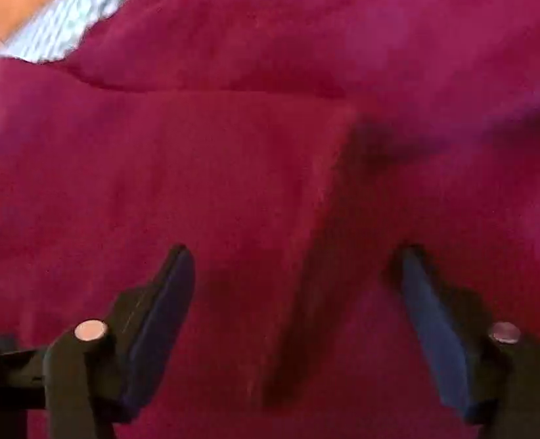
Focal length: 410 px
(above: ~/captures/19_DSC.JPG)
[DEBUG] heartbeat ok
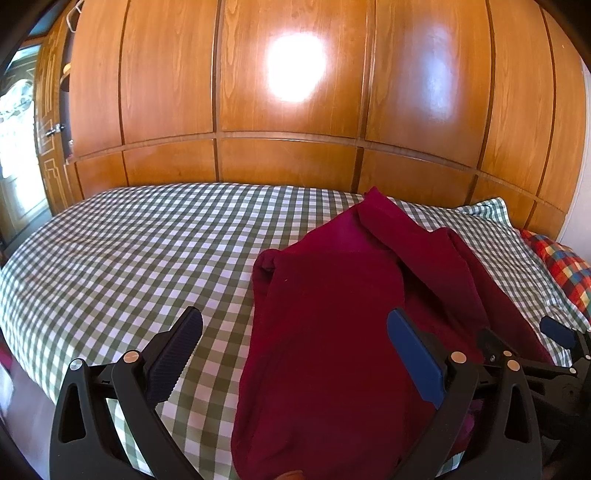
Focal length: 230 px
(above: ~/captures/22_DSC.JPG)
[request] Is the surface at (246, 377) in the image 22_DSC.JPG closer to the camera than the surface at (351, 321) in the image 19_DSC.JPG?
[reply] No.
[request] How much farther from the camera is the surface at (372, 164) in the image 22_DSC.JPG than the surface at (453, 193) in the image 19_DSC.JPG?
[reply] 17.1 in.
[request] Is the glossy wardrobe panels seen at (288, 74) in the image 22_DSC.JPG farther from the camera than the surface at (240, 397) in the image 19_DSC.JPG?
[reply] Yes.
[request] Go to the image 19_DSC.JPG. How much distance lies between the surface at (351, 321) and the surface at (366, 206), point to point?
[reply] 1.4 in.
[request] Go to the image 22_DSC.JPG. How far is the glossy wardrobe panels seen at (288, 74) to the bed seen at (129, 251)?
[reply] 20.3 in.
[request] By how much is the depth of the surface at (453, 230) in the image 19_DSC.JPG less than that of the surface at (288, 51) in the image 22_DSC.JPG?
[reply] 11.2 in.
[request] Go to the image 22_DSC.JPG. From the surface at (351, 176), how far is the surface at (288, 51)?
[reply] 14.5 in.
